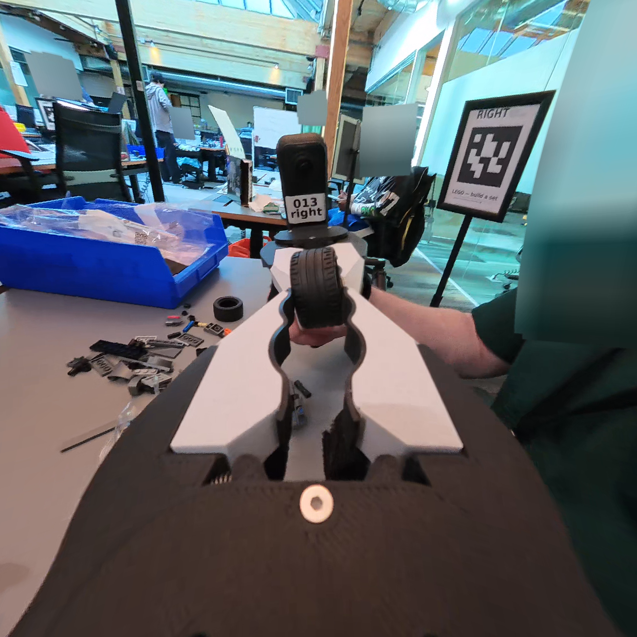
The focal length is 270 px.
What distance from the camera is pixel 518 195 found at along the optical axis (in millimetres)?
2668

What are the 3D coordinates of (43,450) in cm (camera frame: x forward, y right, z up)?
(22.1, -22.7, -10.9)

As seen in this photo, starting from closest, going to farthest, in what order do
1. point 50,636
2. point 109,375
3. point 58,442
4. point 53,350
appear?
point 50,636 → point 58,442 → point 109,375 → point 53,350

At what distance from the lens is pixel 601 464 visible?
0.22 meters

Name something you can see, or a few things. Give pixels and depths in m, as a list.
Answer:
- grey table (51, 396): 0.263 m
- blue bin (103, 262): 0.366 m
- black rubber tyre (317, 289): 0.132 m

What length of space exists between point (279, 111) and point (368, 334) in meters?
5.99

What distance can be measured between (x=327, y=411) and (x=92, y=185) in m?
2.46

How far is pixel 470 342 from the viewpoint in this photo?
390 millimetres

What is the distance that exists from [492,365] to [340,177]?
1.48 m

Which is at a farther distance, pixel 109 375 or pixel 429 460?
pixel 109 375

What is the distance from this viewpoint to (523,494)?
5.4cm

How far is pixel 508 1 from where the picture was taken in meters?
2.33

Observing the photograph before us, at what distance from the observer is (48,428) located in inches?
9.30

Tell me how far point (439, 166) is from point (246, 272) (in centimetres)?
356.8

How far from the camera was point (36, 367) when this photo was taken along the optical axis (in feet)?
0.95

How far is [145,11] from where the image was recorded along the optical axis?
478.0 centimetres

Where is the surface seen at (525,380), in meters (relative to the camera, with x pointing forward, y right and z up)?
(0.306, 0.237, -0.071)

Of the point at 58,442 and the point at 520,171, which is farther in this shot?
the point at 520,171
